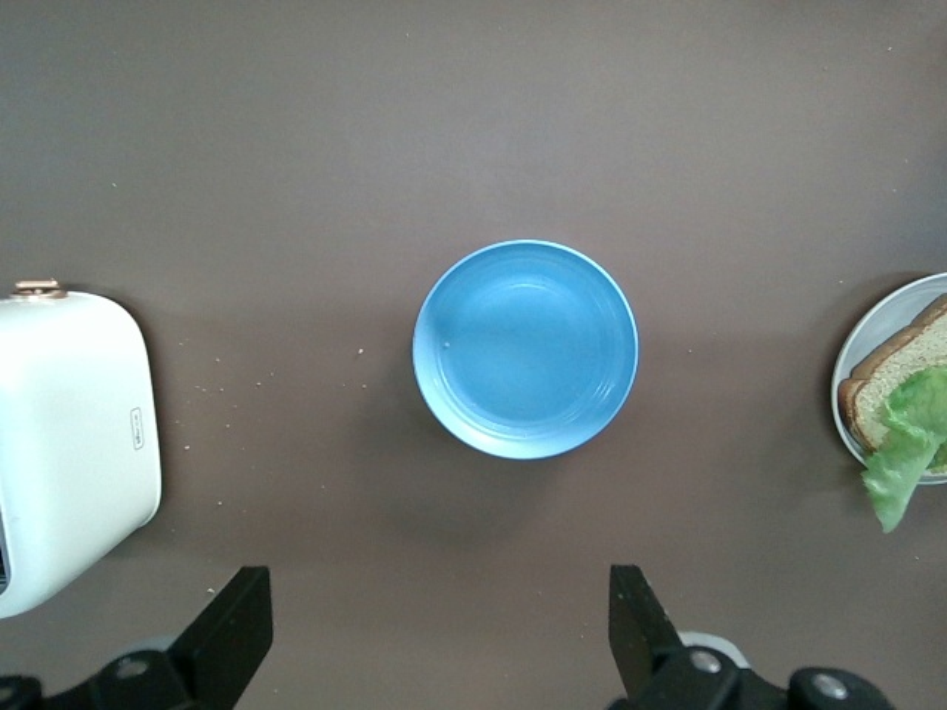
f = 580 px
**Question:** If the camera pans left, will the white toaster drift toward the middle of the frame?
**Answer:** yes

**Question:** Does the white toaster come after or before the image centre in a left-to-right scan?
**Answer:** before

